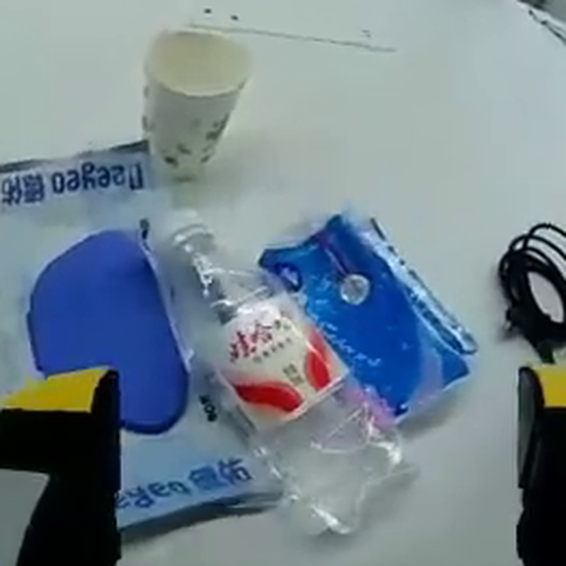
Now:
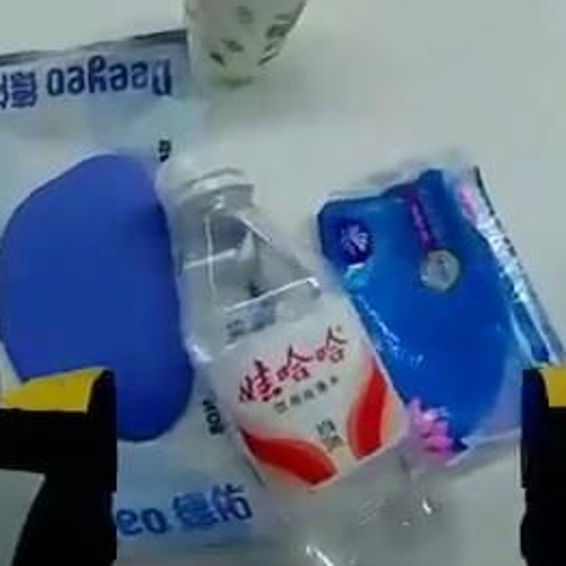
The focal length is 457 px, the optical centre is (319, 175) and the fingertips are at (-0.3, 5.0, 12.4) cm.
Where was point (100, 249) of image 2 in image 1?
[108, 296]
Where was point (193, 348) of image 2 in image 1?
[187, 358]
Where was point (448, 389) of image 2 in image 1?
[379, 370]
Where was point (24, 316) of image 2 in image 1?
[57, 346]
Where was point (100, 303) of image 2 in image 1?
[113, 332]
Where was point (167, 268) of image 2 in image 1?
[160, 304]
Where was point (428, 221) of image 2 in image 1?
[340, 257]
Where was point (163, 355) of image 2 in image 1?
[163, 364]
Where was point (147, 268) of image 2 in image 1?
[145, 305]
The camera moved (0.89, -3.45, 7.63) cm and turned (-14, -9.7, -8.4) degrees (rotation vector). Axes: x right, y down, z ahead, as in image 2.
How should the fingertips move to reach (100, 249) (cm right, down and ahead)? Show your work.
Match in image 1: (108, 296)
Lens distortion: significant, but it mostly cancels in the depth
Corrected for the turn = (108, 296) rotated by (14, 9.7, 8.4) degrees = (194, 154)
Parallax in y = 154 - 249 = -95 px
Pixels from centre = 154 - 175 = -21 px
Depth = (focal length · move down - pixels from centre · move ahead) / parallax = (457 · (-3.45) - (-21) · 7.63) / (-95) = (-1576.65 - (-160.23)) / (-95) = -1416.42 / (-95) = 14.9 cm
Right of the camera ≈ -7.9 cm
Down from the camera ≈ 2.6 cm
From the fingertips = (right, down, depth) - fingertips = (-7.9, 2.6, 14.9) - (-0.3, 5.0, 12.4) = (-7.6, -2.4, 2.5) cm
If I closed now, would that point be between the fingertips? no
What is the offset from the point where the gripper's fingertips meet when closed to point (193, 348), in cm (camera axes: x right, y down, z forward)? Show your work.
Match in image 1: (187, 358)
Lens distortion: significant, but it mostly cancels in the depth
Corrected for the turn = (187, 358) rotated by (14, 9.7, 8.4) degrees = (258, 220)
Parallax in y = 220 - 348 = -128 px
Pixels from centre = 220 - 175 = 45 px
Depth = (focal length · move down - pixels from centre · move ahead) / parallax = (457 · (-3.45) - 45 · 7.63) / (-128) = (-1576.65 - 343.35) / (-128) = -1920 / (-128) = 15.0 cm
Right of the camera ≈ -4.5 cm
Down from the camera ≈ 6.2 cm
From the fingertips = (right, down, depth) - fingertips = (-4.5, 6.2, 15.0) - (-0.3, 5.0, 12.4) = (-4.2, 1.2, 2.6) cm
If I closed now, would that point be between the fingertips? no
